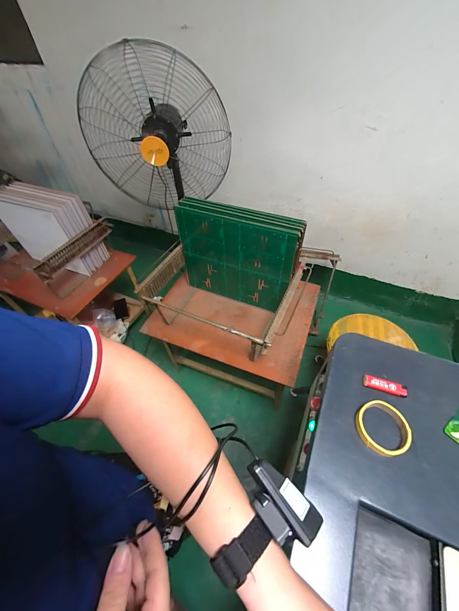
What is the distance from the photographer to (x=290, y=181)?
137.2 cm

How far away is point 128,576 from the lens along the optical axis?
215 millimetres

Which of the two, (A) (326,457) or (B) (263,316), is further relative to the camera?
(B) (263,316)

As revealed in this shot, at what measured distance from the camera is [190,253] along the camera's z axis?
1.07 metres

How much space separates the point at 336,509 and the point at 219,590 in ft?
3.24

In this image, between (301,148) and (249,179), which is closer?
(301,148)

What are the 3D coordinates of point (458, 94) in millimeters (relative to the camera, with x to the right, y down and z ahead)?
(800, -737, 884)

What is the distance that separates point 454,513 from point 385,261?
1.32 meters

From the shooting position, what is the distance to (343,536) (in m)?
0.39

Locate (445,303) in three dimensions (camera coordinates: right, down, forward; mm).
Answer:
(1257, -14, 1473)

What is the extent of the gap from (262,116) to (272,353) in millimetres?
1087

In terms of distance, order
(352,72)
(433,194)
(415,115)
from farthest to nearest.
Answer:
(433,194)
(415,115)
(352,72)

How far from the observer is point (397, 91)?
35.71 inches

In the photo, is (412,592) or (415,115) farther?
(415,115)

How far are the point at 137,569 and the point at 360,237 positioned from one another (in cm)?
155.1

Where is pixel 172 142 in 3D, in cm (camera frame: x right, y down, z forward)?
(-23.5, -67.6, 105.1)

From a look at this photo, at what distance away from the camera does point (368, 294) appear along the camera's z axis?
5.419 ft

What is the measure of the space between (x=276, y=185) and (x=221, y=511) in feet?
4.90

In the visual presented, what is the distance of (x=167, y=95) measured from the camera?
0.90m

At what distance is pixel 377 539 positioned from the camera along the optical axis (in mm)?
402

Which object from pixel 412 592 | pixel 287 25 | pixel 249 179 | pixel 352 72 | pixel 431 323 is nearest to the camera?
pixel 412 592

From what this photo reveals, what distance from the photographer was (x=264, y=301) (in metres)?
1.06

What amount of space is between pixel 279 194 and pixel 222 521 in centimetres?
150.5
